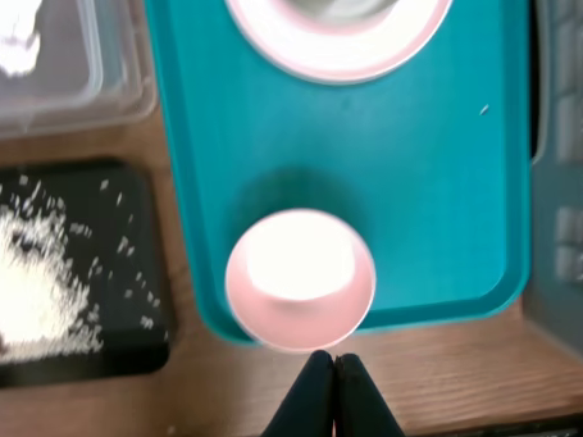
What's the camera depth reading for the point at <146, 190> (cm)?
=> Its depth is about 37.8 cm.
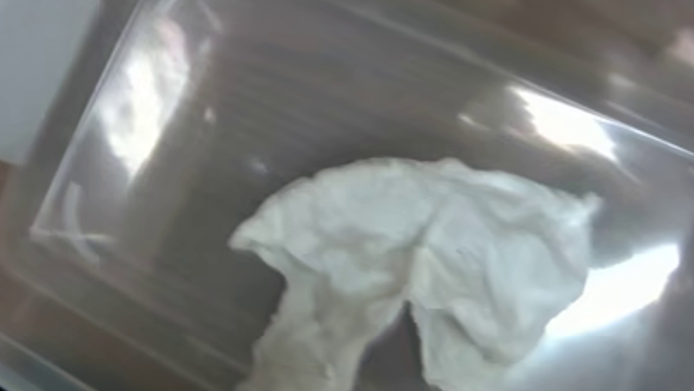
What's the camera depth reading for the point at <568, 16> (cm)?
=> Its depth is about 24.9 cm.
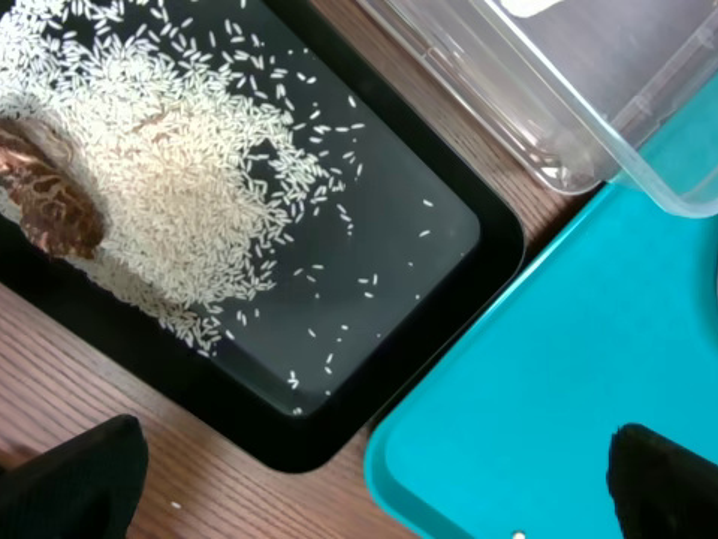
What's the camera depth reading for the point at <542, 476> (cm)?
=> Its depth is about 32.3 cm.
